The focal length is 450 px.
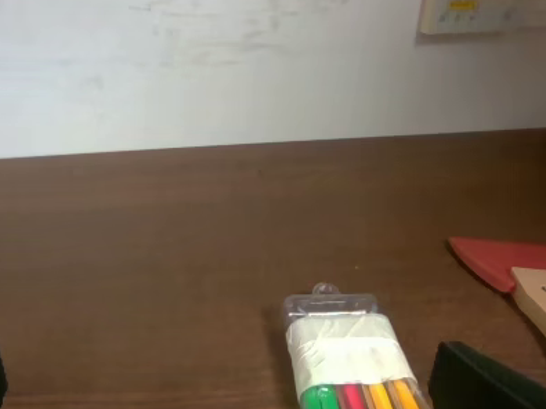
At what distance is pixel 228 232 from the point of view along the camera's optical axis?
443 mm

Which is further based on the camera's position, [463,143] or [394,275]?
[463,143]

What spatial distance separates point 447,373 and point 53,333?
0.30 m

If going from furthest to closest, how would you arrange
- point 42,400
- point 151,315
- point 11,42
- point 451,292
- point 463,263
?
point 11,42, point 463,263, point 451,292, point 151,315, point 42,400

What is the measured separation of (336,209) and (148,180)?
0.22m

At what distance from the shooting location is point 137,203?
483mm

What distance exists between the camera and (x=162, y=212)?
1.544ft

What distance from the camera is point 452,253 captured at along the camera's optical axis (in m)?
0.43

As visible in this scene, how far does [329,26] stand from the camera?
1.902 ft

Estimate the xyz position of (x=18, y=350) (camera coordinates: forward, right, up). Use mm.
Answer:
(300, -181, -105)

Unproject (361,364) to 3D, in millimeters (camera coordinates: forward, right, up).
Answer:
(274, 51, -94)

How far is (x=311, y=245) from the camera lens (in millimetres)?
431

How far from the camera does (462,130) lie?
69.8 cm

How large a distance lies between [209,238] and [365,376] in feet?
0.69

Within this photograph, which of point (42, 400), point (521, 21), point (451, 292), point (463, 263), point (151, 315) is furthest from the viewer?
point (521, 21)

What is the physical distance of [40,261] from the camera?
38.5cm

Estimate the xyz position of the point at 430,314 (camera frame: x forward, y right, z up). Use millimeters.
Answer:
(360, 117, -83)

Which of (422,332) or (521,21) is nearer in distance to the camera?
(422,332)

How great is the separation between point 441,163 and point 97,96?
451 millimetres

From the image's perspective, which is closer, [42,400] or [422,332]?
[42,400]

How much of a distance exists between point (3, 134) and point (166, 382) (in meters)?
0.45

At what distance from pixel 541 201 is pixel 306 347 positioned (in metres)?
0.37

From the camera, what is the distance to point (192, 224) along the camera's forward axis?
452 mm
